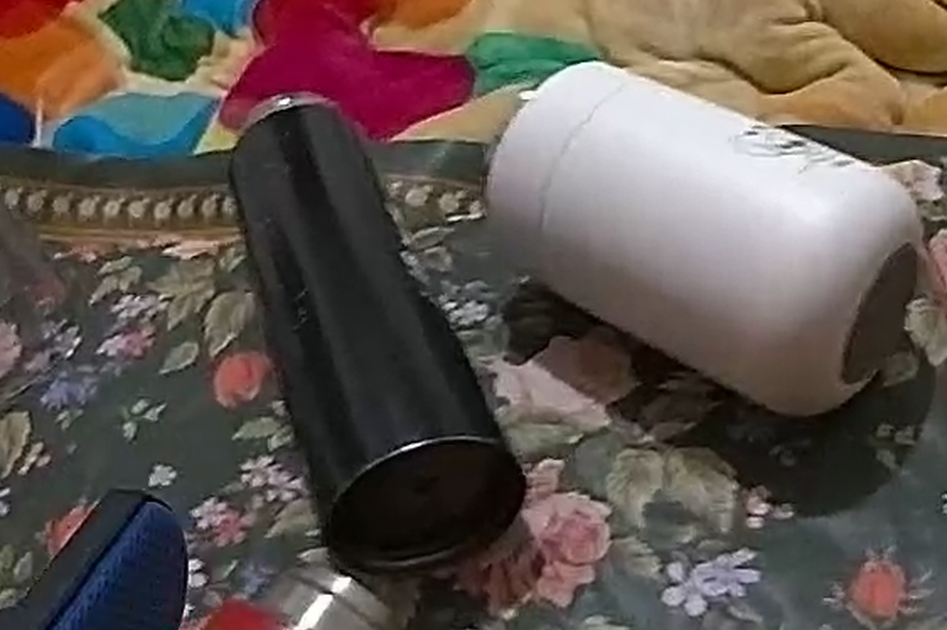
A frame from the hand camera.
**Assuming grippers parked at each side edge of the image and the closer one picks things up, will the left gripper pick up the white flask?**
no

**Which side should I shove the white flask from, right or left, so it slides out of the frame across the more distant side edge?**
right

